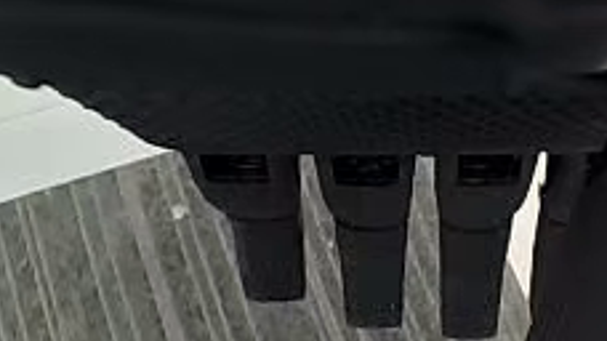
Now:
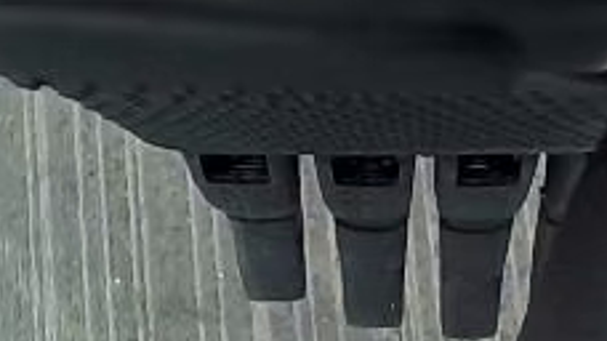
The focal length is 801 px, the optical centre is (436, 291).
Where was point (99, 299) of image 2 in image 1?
out of view
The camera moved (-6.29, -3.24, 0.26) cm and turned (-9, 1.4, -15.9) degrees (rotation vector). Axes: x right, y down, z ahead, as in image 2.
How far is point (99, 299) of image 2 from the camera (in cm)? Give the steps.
In image 1: out of view, so can't triangulate
Depth ~ 57.2 cm
